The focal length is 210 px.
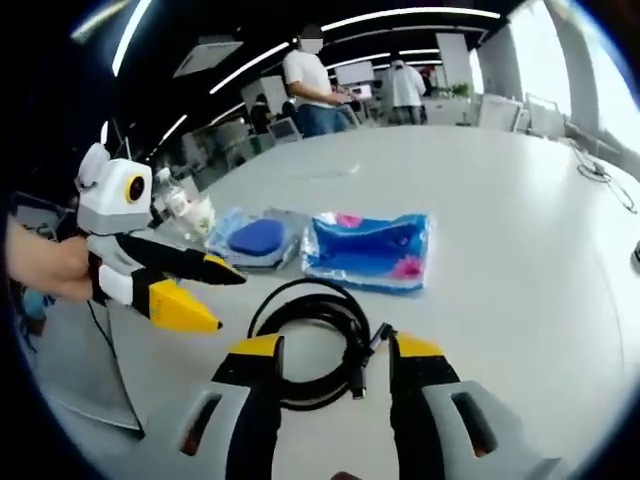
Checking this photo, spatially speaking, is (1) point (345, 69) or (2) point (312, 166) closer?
(2) point (312, 166)

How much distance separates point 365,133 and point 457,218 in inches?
28.76

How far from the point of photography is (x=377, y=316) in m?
0.173

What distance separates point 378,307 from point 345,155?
1.692ft

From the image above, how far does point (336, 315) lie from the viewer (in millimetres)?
174

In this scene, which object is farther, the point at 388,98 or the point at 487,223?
the point at 388,98

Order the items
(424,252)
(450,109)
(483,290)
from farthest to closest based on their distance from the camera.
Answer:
1. (450,109)
2. (424,252)
3. (483,290)

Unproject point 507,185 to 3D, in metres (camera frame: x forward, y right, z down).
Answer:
(0.275, 0.320, -0.107)

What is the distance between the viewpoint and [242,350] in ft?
0.282

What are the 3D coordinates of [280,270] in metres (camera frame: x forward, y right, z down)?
(0.254, -0.063, 0.032)

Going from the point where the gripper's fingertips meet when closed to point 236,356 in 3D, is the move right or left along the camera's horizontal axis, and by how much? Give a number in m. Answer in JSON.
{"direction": "left", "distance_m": 0.055}

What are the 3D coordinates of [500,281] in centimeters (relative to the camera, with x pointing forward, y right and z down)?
(15.6, 16.5, 3.6)

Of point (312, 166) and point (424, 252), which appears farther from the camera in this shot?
point (312, 166)

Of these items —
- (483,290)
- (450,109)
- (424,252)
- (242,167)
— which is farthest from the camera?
(450,109)

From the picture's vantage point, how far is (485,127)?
0.937m

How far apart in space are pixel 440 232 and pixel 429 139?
1.632 ft

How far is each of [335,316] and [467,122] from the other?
3271 millimetres

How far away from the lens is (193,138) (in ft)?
12.487

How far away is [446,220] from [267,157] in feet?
3.020

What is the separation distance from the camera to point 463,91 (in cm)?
209.4

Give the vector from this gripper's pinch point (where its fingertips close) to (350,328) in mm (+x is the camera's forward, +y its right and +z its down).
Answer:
(29, 3, 11)

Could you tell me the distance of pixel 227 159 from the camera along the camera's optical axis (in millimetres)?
4186

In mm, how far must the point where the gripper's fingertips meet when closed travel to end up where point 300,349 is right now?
64

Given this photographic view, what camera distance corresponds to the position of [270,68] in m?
3.584

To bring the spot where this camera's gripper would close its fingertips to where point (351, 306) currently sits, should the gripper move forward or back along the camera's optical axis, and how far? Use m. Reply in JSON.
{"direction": "forward", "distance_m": 0.050}

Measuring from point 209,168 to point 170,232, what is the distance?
4.643m

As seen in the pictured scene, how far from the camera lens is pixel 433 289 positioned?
0.178 metres
